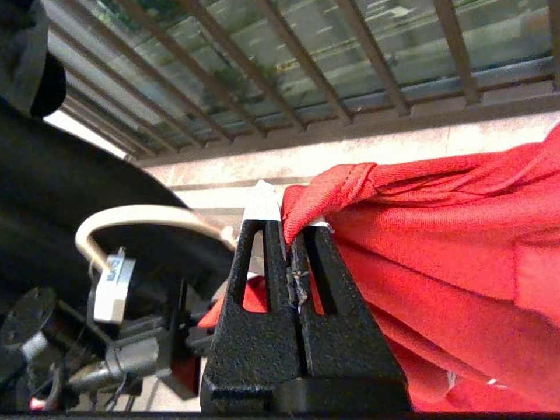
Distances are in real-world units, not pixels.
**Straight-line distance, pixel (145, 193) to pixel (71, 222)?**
10.3 cm

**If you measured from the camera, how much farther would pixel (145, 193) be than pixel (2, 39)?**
14.3 cm

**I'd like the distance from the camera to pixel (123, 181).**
49.2 cm

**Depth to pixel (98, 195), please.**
47.0 cm

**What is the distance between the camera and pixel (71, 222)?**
46.3 cm

